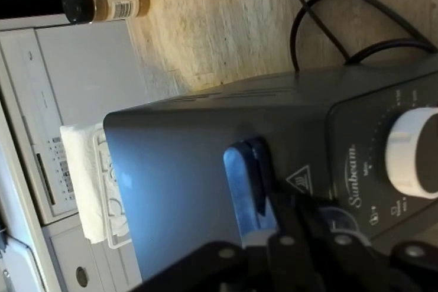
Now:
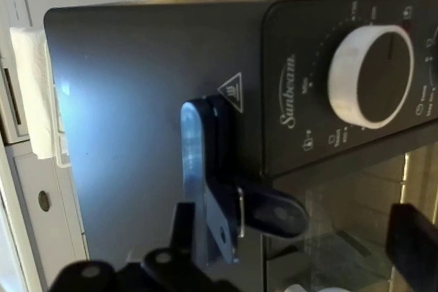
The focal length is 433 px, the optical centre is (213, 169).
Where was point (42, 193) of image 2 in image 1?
[80, 269]
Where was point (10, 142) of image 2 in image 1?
[46, 223]
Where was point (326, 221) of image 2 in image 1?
hidden
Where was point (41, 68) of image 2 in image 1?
[90, 159]
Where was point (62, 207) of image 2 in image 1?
[99, 280]
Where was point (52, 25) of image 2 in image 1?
[112, 127]
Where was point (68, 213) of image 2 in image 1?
[106, 286]
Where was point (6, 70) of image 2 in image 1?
[38, 155]
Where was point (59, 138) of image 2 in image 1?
[110, 220]
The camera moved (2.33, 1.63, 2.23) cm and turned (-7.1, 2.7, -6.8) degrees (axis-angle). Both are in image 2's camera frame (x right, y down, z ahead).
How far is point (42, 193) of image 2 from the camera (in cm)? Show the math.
In image 1: (80, 269)
Lens distortion: small
With the camera's turn undone = (80, 269) rotated by (7.1, -2.7, 6.8) degrees = (52, 198)
Shift in x = 52 − 42 = 10 px
Pixels from centre = 52 − 213 = -161 px
Depth = (focal length × move right − pixels from centre × move ahead) ÷ shift = (433 × 2.33 − (-161) × 2.23) ÷ 10 = (1008.89 − (-359.03)) ÷ 10 = 1367.92 ÷ 10 = 136.8 cm
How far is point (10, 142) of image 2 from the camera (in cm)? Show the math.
In image 1: (46, 223)
Lens distortion: small
With the camera's turn undone = (46, 223) rotated by (7.1, -2.7, 6.8) degrees = (21, 148)
Shift in x = 21 − 10 = 11 px
Pixels from centre = 21 − 213 = -192 px
Depth = (focal length × move right − pixels from centre × move ahead) ÷ shift = (433 × 2.33 − (-192) × 2.23) ÷ 11 = (1008.89 − (-428.16)) ÷ 11 = 1437.05 ÷ 11 = 130.6 cm
